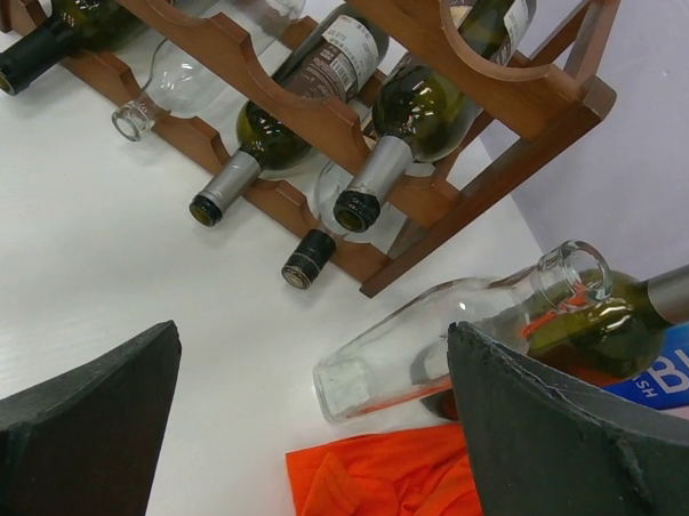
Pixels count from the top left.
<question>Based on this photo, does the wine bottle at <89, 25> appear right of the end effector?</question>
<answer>no</answer>
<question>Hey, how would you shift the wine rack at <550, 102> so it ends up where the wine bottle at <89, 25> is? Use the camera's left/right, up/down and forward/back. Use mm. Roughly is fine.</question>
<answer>323 millimeters to the left; 123 millimeters up; 159 millimeters forward</answer>
